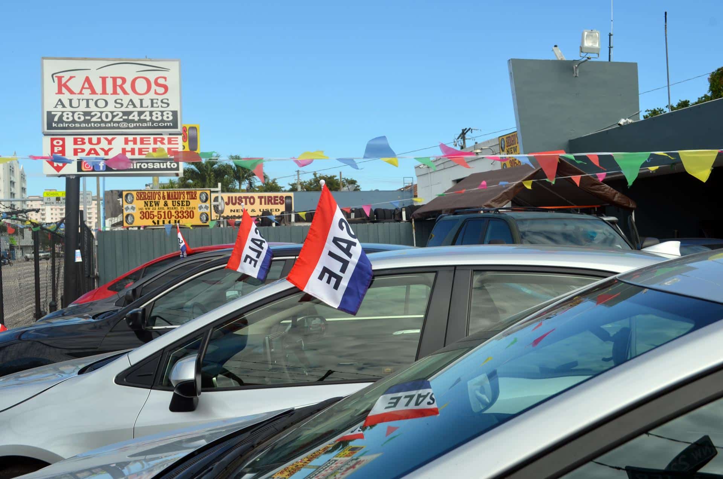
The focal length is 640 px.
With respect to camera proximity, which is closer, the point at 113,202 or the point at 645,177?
the point at 645,177

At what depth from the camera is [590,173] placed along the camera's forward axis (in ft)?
51.5

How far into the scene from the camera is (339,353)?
3197 millimetres

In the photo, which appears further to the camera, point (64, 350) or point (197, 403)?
point (64, 350)

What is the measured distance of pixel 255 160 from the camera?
9539 mm

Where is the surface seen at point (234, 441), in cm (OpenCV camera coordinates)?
(-46, 73, 230)

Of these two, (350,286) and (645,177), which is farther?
(645,177)

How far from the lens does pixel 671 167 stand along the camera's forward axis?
1269 cm

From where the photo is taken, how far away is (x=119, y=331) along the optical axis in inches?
211

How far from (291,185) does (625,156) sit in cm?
6003

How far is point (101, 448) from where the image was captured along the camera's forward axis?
253 centimetres

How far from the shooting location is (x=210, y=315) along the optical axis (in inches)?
125

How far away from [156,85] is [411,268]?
548 inches

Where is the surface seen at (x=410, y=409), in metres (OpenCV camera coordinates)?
(0.12, 0.42, 1.59)

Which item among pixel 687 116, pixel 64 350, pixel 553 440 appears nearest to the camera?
pixel 553 440

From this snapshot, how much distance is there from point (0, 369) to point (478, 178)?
11.3 m

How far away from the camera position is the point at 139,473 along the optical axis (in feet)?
6.93

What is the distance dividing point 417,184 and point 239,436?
28.9 m

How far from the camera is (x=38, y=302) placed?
10859 mm

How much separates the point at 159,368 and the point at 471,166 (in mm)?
22376

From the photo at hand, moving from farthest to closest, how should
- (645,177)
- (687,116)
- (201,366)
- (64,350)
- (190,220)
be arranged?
(190,220) → (645,177) → (687,116) → (64,350) → (201,366)

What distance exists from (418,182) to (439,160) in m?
3.28

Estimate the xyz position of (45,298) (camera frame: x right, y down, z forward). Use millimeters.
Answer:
(-6771, 1270, 13633)
